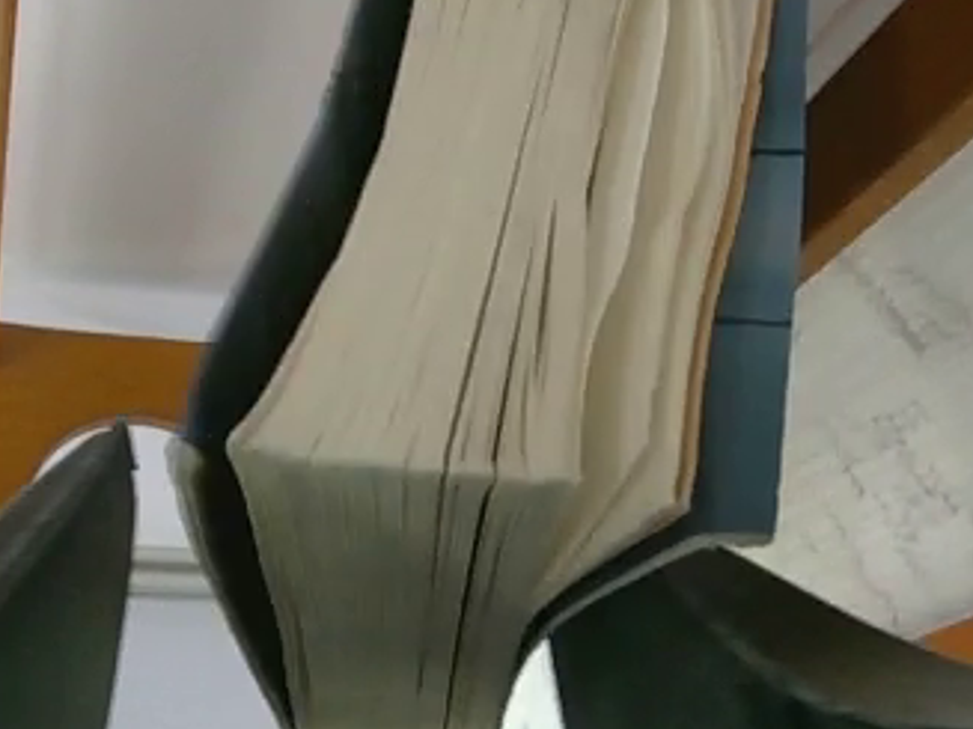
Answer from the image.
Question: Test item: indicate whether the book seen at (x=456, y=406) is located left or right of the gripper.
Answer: right

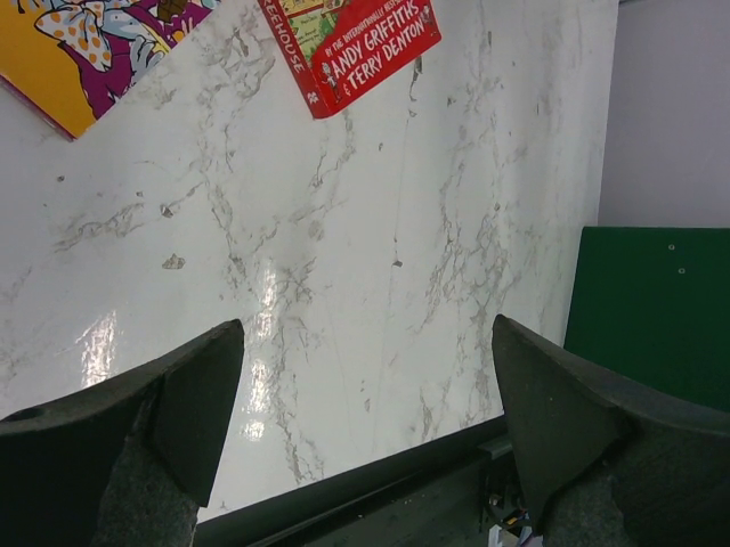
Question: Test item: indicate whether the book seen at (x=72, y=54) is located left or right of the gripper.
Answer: left

